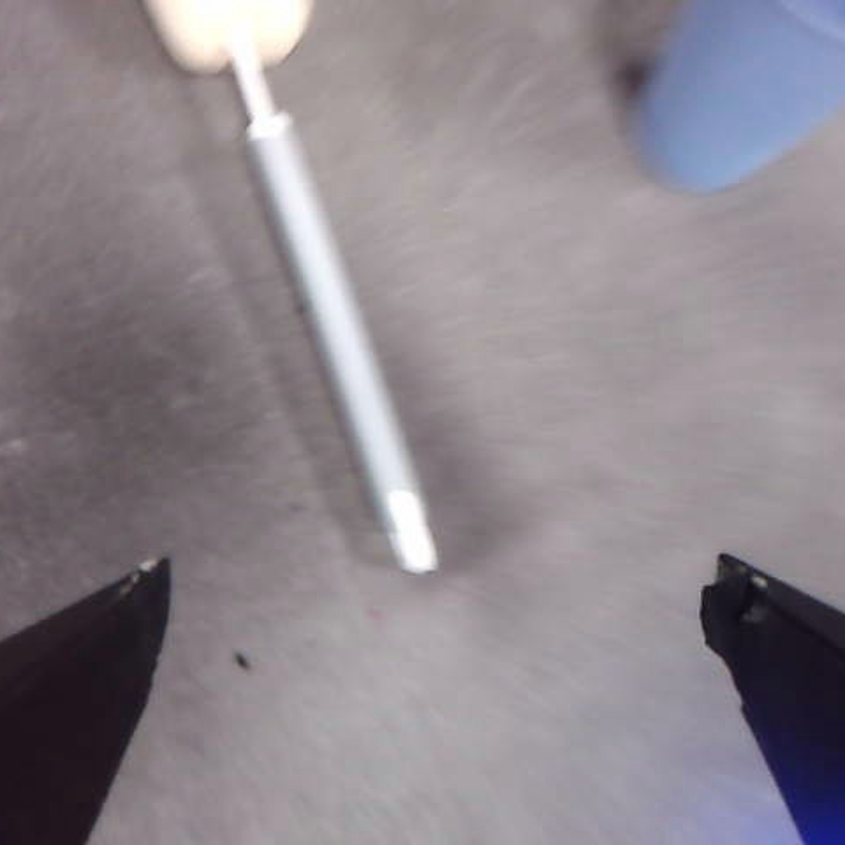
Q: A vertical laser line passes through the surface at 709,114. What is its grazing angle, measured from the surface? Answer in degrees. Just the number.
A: 11
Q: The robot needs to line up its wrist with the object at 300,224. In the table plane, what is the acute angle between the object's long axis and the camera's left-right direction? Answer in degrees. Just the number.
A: 69
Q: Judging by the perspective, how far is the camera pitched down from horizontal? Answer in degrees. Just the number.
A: 68
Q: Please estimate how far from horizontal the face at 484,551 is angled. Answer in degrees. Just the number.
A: 0
